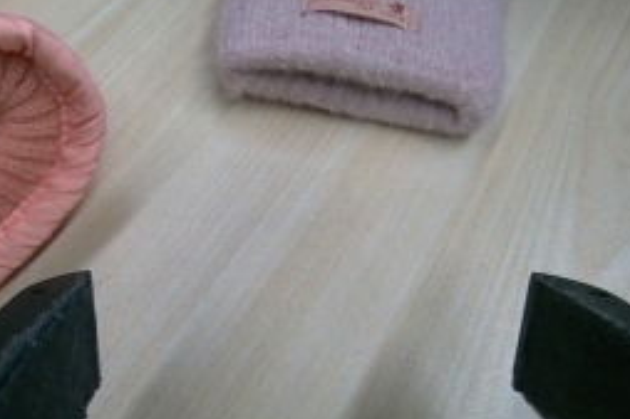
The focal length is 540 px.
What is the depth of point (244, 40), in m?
0.142
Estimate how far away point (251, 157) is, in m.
0.147
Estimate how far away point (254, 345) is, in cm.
12.5
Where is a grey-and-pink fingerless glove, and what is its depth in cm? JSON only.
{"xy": [370, 45], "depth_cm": 14.0}
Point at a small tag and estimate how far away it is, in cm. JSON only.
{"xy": [360, 3], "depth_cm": 14.4}
